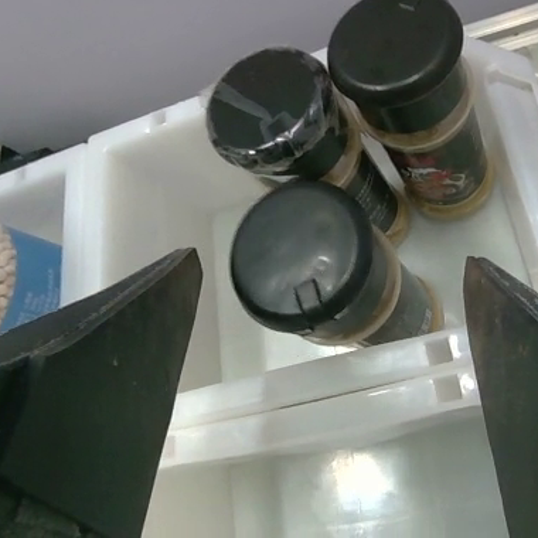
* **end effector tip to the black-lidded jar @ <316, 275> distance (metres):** 0.010
